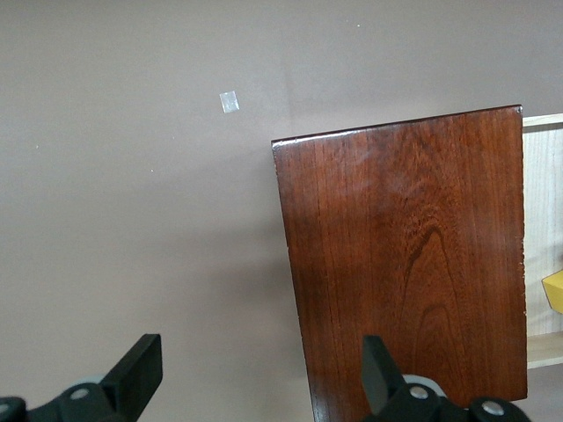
**Question:** Based on this photo, what's the distance between the spot at pixel (37, 208) and the spot at pixel (169, 270), in centimeters? No need to be exact. Number only.
**Answer:** 24

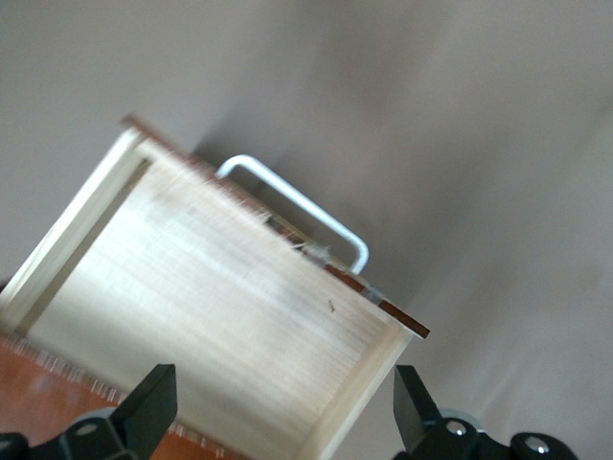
**Question:** Based on this photo, what's the distance between the spot at pixel (238, 286) and the spot at pixel (589, 149), in centimeters? No need to be exact. Number only.
**Answer:** 52

